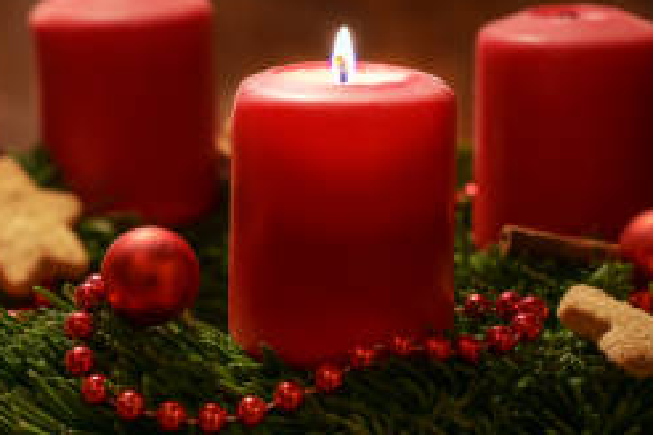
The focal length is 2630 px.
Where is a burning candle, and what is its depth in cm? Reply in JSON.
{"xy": [341, 208], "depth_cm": 77.0}
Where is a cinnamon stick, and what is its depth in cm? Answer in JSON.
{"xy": [609, 250], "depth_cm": 85.0}
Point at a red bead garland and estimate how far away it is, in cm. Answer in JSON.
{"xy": [83, 359], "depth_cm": 77.4}
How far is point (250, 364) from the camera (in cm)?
77.9
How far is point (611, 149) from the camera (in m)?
0.88
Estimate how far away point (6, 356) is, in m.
0.79
